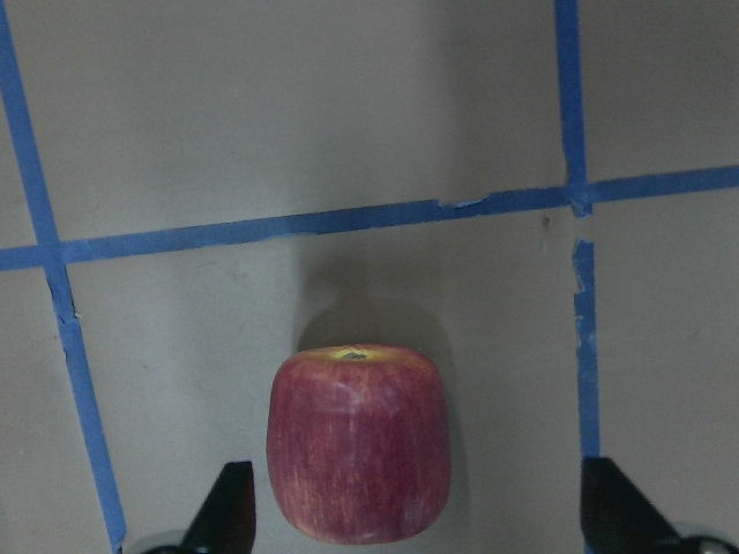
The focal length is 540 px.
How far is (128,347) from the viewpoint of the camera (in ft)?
0.762

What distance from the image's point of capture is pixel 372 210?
0.728 ft

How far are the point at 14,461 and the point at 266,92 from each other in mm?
201

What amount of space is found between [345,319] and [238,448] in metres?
0.079

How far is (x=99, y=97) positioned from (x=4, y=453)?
0.165 metres

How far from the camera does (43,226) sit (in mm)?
219

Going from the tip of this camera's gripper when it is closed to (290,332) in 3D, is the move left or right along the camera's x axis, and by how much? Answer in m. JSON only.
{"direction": "left", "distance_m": 0.048}

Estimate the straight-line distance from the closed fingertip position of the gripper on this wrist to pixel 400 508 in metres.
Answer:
0.034

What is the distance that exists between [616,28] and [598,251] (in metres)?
0.088

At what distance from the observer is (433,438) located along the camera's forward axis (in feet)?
0.636

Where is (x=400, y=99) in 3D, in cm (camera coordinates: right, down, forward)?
(1.1, -7.1, 21.2)

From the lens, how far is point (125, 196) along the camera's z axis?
0.218 metres

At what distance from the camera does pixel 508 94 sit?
0.213 m

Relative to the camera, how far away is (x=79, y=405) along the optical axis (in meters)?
0.238

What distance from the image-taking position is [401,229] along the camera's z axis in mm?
224

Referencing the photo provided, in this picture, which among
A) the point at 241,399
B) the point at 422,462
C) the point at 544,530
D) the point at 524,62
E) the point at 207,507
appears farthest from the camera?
the point at 544,530

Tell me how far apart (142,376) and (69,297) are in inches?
1.79

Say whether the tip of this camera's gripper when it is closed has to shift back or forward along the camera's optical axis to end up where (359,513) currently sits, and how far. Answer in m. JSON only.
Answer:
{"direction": "forward", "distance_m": 0.023}

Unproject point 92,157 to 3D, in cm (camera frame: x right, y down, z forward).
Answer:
(-11.2, -4.9, 21.4)

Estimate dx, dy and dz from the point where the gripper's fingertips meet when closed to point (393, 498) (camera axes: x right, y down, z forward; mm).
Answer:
(-5, 18, 24)

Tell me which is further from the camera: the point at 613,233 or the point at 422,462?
the point at 613,233

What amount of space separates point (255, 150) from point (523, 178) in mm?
110

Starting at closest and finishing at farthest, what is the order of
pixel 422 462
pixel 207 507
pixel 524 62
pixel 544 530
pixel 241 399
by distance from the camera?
pixel 207 507 → pixel 422 462 → pixel 524 62 → pixel 241 399 → pixel 544 530

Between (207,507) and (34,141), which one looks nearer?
(207,507)

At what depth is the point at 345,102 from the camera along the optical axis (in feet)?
0.695

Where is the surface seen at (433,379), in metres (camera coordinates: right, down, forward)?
(0.023, 0.038, 0.201)
